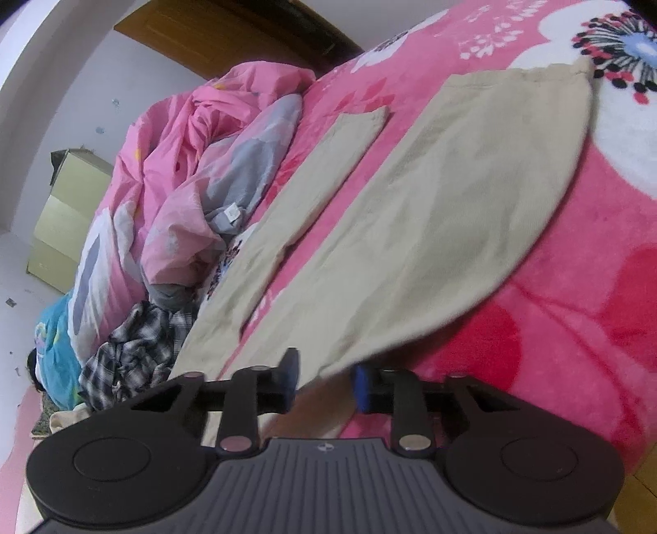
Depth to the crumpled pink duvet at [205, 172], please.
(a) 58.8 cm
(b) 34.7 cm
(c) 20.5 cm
(a)
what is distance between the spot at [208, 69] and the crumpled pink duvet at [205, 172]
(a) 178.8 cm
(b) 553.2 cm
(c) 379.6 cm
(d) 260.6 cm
(a)
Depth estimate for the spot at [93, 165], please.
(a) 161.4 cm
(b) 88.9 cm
(a)
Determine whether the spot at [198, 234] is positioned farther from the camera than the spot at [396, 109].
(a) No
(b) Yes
(b)
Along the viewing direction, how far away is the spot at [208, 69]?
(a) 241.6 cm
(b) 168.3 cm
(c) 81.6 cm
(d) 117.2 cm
(b)
